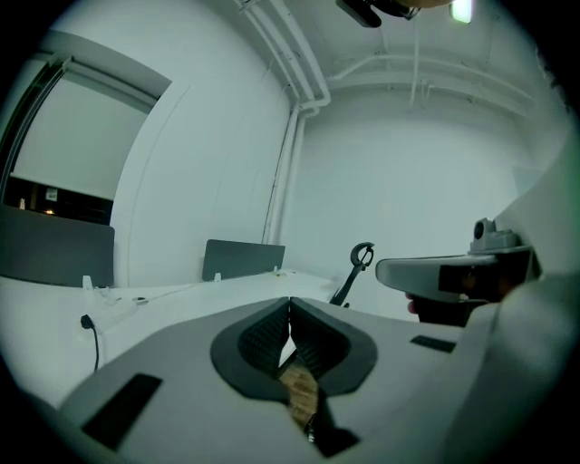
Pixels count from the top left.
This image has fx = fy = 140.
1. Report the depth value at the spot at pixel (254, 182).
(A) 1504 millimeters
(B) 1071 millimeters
(B)
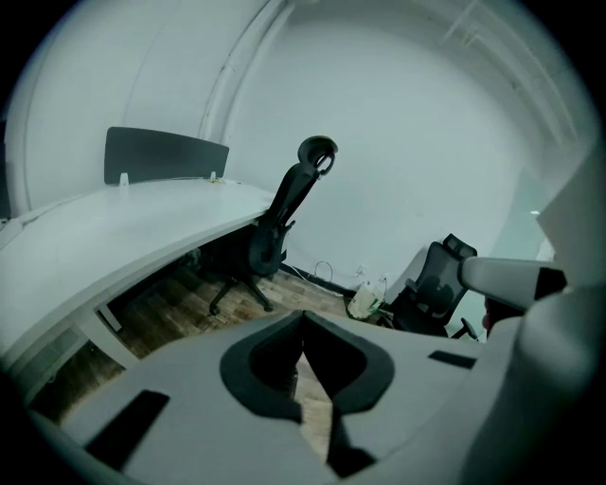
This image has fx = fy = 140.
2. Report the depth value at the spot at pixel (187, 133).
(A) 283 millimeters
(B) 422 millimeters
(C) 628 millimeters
(C)
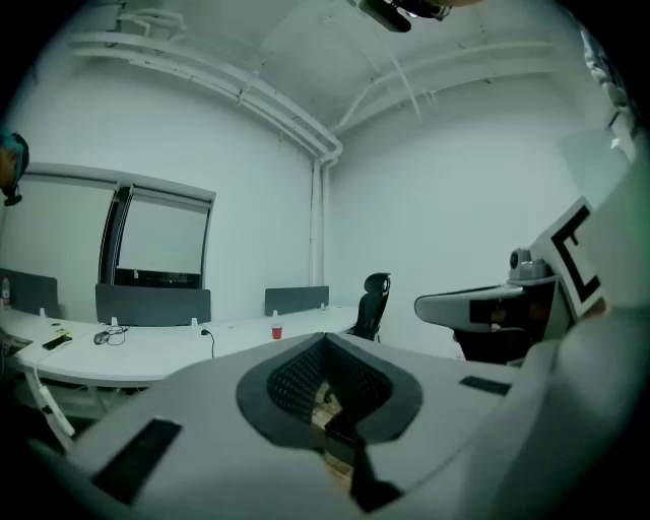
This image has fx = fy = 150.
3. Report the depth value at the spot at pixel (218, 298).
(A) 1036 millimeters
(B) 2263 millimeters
(A)
